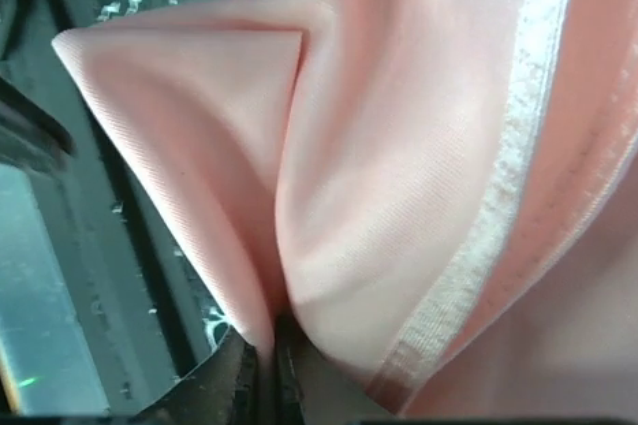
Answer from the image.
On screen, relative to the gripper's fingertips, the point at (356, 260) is higher.
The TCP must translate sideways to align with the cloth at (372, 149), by 19 mm right.
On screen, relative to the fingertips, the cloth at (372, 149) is higher.
